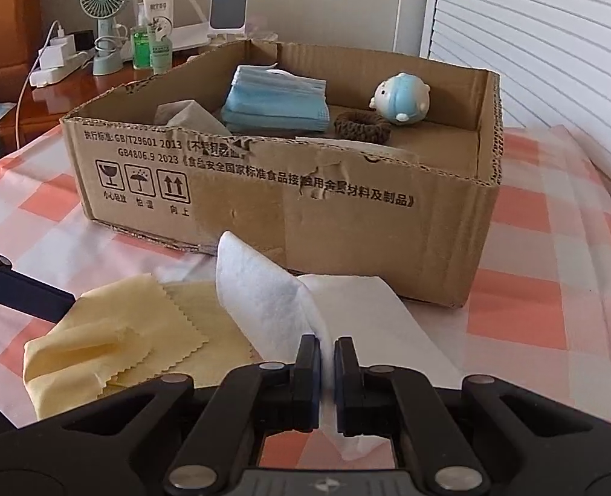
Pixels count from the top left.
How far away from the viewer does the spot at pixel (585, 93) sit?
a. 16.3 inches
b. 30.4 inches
a
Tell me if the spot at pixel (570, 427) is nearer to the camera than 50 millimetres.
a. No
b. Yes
a
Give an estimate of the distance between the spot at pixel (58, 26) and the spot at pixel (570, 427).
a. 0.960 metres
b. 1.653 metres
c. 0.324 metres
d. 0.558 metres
a
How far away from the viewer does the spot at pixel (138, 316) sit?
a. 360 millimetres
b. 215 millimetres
b
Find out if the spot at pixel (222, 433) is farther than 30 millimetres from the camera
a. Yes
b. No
a
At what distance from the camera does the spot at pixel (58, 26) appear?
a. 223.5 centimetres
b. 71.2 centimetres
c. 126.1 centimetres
b
